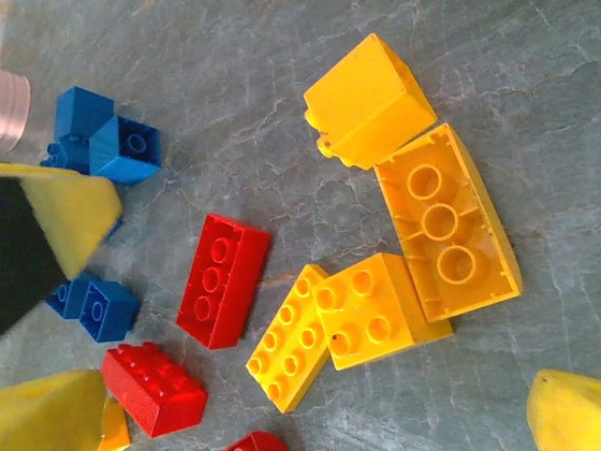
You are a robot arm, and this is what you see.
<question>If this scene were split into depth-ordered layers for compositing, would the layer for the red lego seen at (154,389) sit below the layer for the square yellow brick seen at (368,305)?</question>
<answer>yes</answer>
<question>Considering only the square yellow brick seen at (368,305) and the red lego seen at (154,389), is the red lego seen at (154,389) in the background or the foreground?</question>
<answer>the background</answer>
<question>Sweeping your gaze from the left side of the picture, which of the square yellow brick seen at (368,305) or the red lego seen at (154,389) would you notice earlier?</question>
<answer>the red lego</answer>
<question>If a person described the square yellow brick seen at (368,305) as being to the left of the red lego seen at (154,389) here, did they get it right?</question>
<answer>no</answer>
